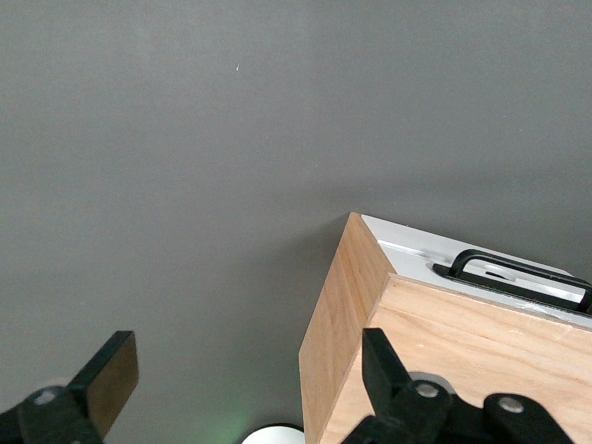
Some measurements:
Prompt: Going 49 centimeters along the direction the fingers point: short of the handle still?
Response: no

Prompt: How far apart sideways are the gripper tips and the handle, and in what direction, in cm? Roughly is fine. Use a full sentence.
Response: Taken left-right from the claw, the handle is located 22 centimeters right.

